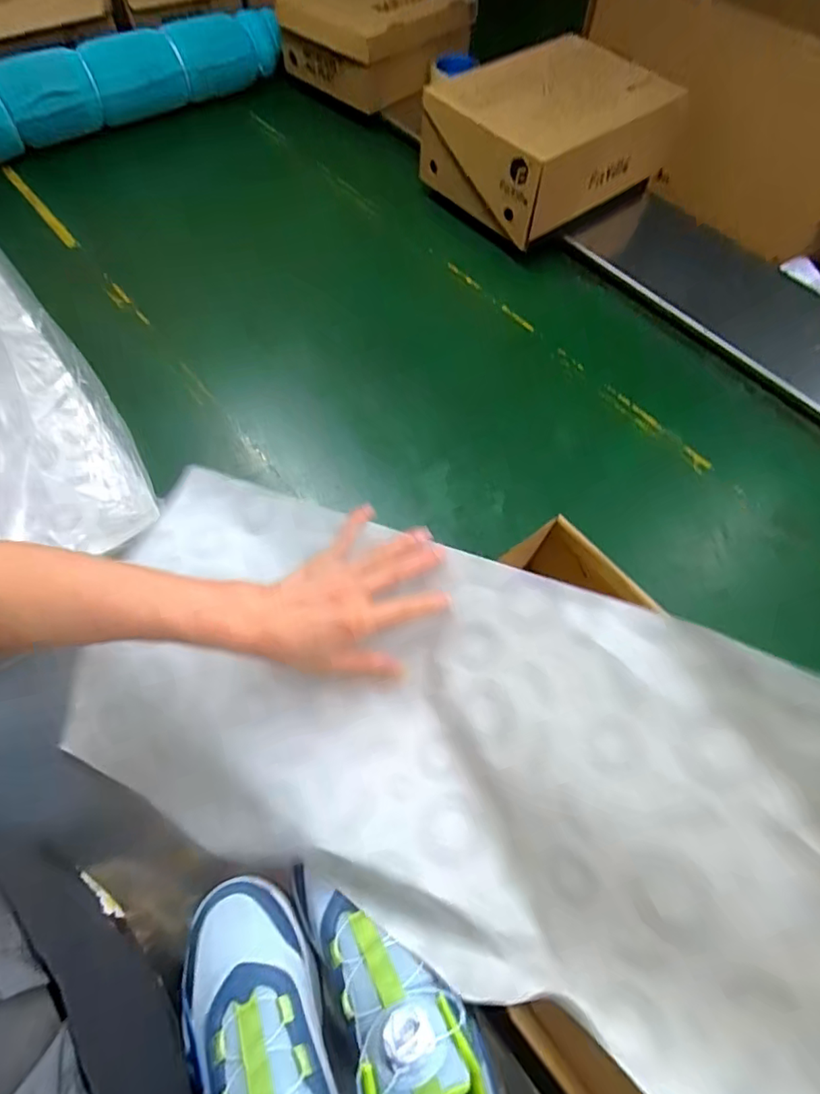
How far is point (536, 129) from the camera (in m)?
0.827
